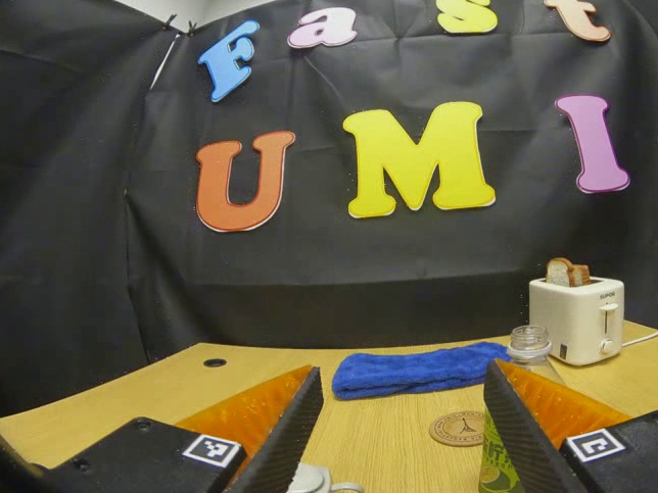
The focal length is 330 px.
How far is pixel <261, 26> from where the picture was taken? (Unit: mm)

896 mm

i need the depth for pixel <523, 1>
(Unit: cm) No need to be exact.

63 cm

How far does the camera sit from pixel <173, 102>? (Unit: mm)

934 mm

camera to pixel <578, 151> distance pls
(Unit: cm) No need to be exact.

57 cm

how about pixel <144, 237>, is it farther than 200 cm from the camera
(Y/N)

N

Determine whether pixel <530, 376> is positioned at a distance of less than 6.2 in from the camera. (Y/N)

Y

